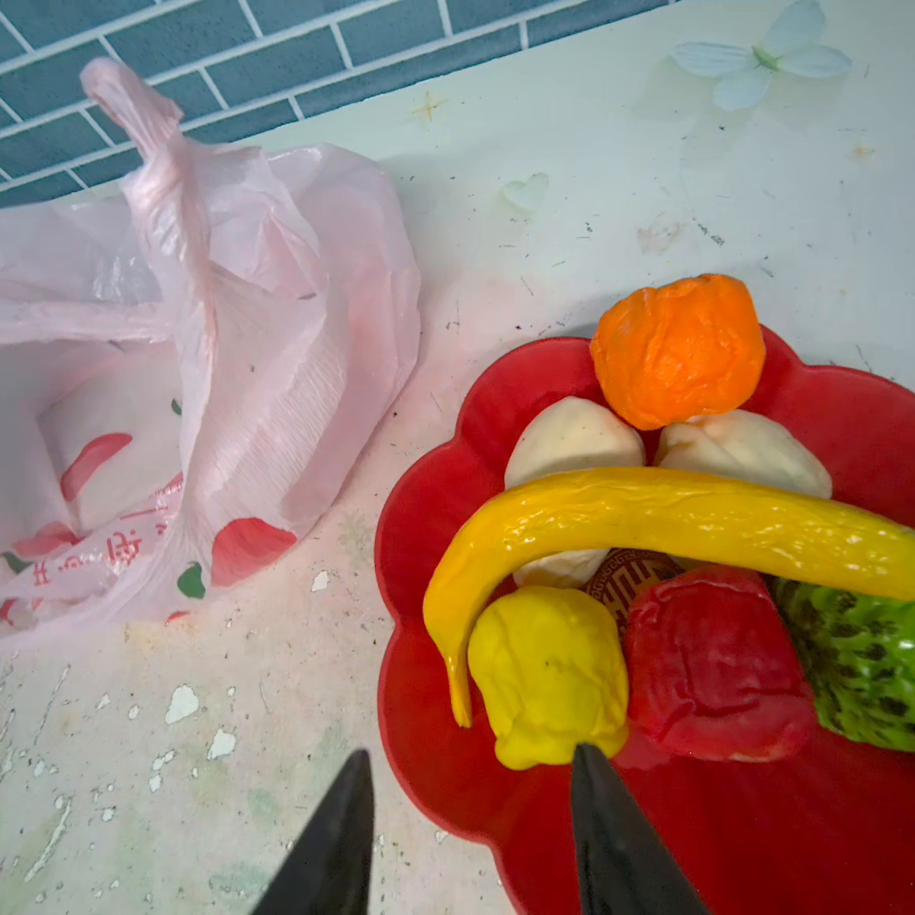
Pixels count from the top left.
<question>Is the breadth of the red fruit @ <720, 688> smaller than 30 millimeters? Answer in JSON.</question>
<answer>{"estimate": false}</answer>
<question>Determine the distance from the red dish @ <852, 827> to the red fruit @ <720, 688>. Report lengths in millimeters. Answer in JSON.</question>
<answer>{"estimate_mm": 70}</answer>
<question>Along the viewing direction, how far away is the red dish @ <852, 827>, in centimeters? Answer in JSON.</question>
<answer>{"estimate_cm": 18}</answer>
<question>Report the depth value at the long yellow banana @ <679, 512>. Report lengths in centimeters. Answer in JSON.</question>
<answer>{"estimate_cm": 18}</answer>
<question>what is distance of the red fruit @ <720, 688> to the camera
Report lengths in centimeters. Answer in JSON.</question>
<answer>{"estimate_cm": 18}</answer>
